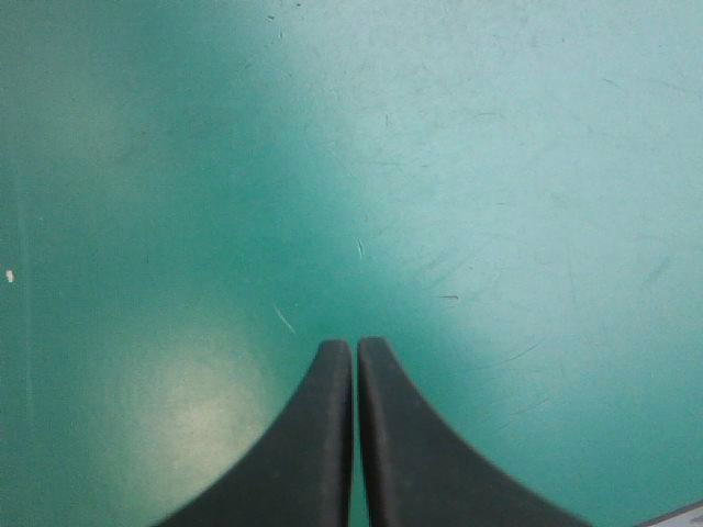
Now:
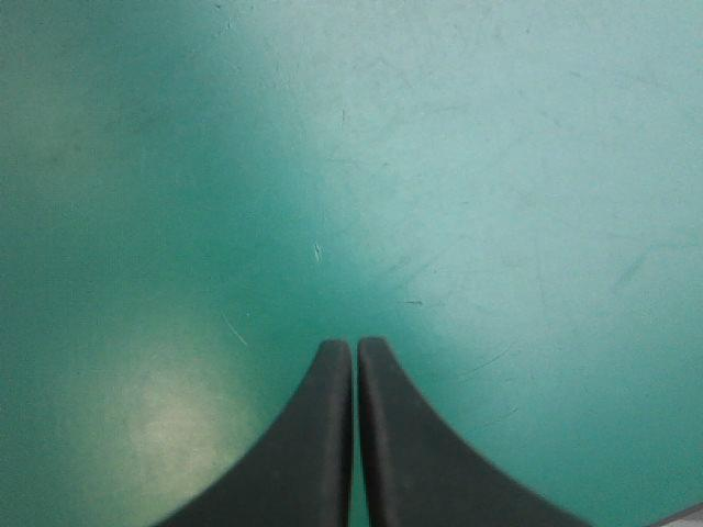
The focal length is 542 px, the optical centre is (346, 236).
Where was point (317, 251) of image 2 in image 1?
[360, 247]
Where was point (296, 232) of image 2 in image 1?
[340, 229]
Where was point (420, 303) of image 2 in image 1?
[456, 297]
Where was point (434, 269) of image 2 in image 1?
[470, 265]
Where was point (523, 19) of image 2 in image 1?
[559, 29]
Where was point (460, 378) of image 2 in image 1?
[493, 367]
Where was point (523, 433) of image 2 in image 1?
[552, 419]
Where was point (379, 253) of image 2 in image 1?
[418, 249]
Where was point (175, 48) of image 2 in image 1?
[230, 57]
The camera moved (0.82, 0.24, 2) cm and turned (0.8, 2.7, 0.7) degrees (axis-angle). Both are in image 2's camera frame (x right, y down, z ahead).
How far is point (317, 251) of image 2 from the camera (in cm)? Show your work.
Same point in image 1: (360, 247)
Lens distortion: small
Without the rotation = (360, 247) rotated by (-0.8, -2.7, -0.7) degrees = (335, 255)
Disparity in x = 335 - 317 = 18 px
Pixels from centre = 335 - 346 = -11 px
Depth = (focal length × move right - pixels from centre × move ahead) / disparity = (542 × 0.82 - (-11) × 2) / 18 = (444.44 - (-22)) / 18 = 466.44 / 18 = 25.9 cm
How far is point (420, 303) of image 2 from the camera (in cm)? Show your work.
Same point in image 1: (456, 297)
Lens distortion: small
Without the rotation = (456, 297) rotated by (-0.8, -2.7, -0.7) degrees = (431, 303)
Disparity in x = 431 - 420 = 11 px
Pixels from centre = 431 - 346 = 85 px
Depth = (focal length × move right - pixels from centre × move ahead) / disparity = (542 × 0.82 - 85 × 2) / 11 = (444.44 - 170) / 11 = 274.44 / 11 = 24.9 cm
